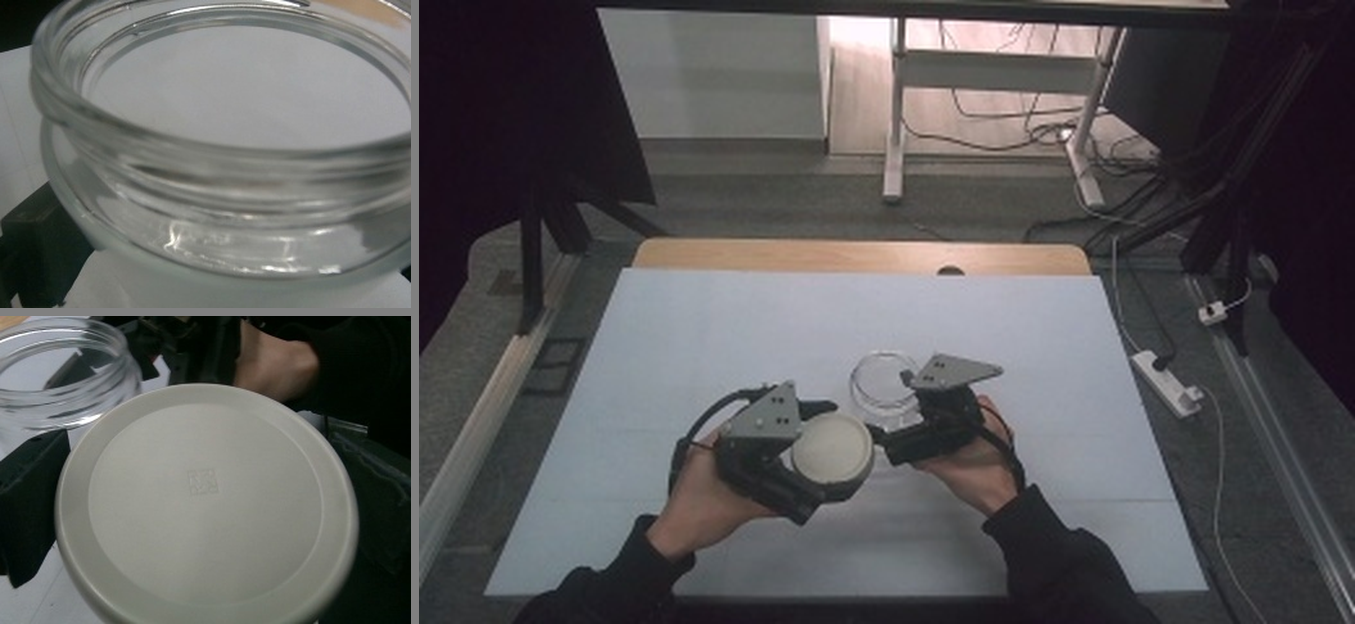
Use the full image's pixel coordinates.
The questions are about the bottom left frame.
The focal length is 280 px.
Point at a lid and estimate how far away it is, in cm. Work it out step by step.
Location: (205, 502)
Opposite edges: (57, 504), (356, 504)
Apparent span = 356 − 57 = 299 px
Actual span ≈ 7.7 cm
Depth = focal length × actual span / apparent span = 280 × 7.7 / 299 = 7.2 cm
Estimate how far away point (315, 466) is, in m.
0.08
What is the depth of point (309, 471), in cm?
7.7
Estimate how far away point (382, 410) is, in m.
0.25
